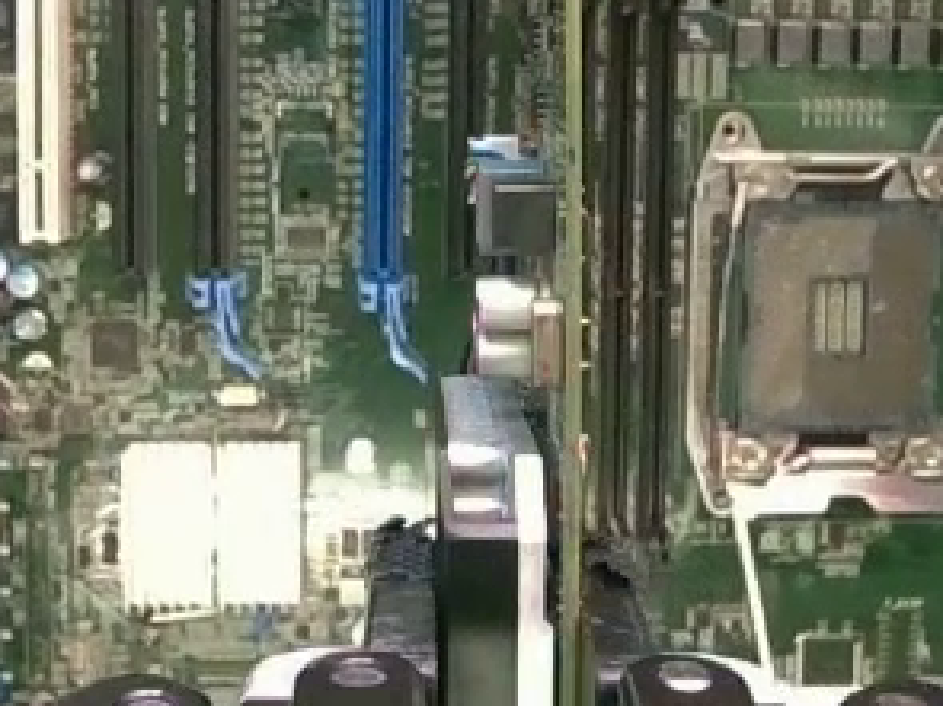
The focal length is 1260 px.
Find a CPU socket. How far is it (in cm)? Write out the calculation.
Location: (835, 308)
Edges: (835, 154), (835, 499)
Span in the image = 499 - 154 = 345 px
True span ~ 8.6 cm
Depth = focal length * true span / span in the image = 1260 * 8.6 / 345 = 31.4 cm
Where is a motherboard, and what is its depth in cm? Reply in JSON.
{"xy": [883, 11], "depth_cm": 31.5}
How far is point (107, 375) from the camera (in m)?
0.314
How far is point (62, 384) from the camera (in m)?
0.314
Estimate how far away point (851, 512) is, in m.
0.321
